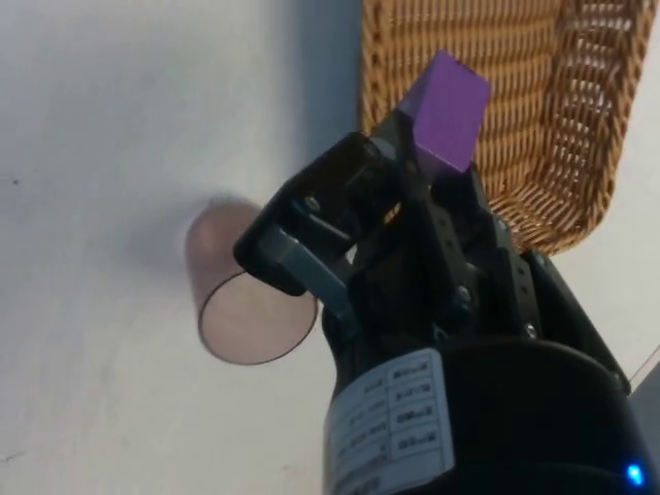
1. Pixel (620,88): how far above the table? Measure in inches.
approximately 2.2 inches
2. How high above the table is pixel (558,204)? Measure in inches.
approximately 1.4 inches
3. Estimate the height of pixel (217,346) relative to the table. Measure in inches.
approximately 3.9 inches
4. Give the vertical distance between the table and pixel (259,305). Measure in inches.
approximately 3.8 inches
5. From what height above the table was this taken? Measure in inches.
approximately 14.9 inches
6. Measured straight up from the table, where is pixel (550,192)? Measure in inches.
approximately 1.0 inches
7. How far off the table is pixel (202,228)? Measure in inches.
approximately 0.6 inches
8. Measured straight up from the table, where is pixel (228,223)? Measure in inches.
approximately 1.4 inches
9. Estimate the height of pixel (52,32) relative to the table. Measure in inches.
approximately 0.0 inches
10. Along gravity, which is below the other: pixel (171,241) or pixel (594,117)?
pixel (171,241)
